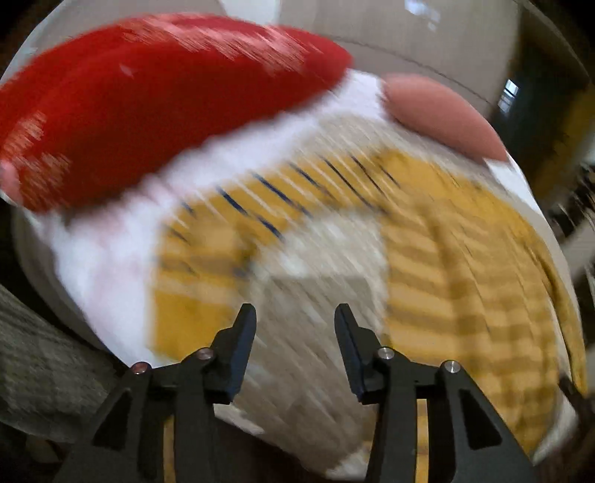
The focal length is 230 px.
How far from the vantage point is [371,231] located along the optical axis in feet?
0.768

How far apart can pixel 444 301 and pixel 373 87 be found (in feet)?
3.126

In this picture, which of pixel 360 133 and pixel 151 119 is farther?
pixel 360 133

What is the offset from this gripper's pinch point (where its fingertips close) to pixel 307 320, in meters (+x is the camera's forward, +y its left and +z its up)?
(0.033, -0.009, -0.018)

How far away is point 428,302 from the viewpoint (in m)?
0.175

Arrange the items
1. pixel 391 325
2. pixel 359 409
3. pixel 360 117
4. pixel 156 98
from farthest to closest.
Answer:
pixel 360 117
pixel 156 98
pixel 391 325
pixel 359 409

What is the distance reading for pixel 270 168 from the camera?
0.280 metres

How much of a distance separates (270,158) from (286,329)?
9.02 inches

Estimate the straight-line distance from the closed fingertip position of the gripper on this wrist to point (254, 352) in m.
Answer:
0.050

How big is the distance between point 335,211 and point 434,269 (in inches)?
4.77

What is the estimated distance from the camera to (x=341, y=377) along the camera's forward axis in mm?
142

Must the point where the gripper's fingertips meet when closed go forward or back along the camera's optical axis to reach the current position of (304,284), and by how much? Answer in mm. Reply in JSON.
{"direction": "forward", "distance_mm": 52}

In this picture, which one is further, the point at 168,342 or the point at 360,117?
the point at 360,117

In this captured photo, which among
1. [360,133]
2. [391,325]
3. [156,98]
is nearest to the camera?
[391,325]

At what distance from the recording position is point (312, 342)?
15.5 cm

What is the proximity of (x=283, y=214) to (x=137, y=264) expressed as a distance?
149 millimetres

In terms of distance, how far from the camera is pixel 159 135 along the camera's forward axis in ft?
0.746

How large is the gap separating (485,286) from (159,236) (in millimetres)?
362

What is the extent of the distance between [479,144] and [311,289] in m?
0.629

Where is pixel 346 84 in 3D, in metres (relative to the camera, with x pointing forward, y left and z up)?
(0.702, -0.197, 0.642)

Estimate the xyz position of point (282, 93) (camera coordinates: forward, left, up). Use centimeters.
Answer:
(35.5, 2.5, 29.2)

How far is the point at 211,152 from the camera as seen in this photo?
0.288 meters

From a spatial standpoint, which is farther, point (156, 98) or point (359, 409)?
point (156, 98)

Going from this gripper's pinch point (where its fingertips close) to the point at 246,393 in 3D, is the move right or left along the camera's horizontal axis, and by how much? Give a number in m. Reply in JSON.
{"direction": "left", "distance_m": 0.034}

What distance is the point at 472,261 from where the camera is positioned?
22.3 cm

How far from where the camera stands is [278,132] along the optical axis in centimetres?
34.9

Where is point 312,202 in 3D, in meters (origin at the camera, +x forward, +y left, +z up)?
(0.238, -0.018, 0.050)
